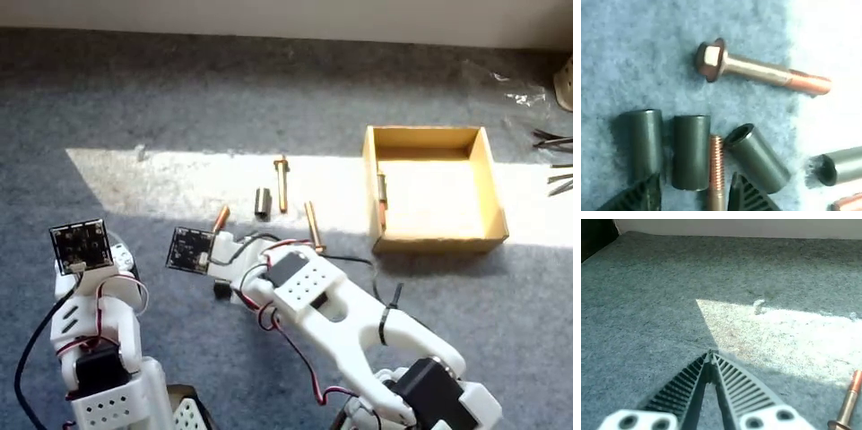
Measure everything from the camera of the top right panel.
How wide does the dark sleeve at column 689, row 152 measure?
0.017m
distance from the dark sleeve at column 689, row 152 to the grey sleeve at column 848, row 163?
0.084m
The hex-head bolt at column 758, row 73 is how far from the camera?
0.137m
